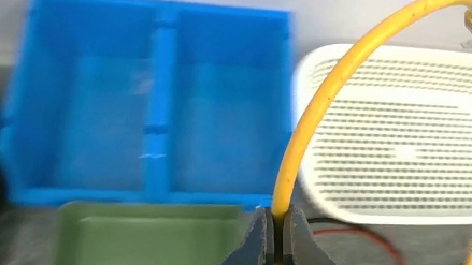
Q1. If you covered the left half of this photo with your hand, would most of the white basket @ (431,134) still be visible?
A1. yes

Q2. If the robot kept only the right half of the image, would the part of the blue bin @ (109,62) still be visible?
A2. no

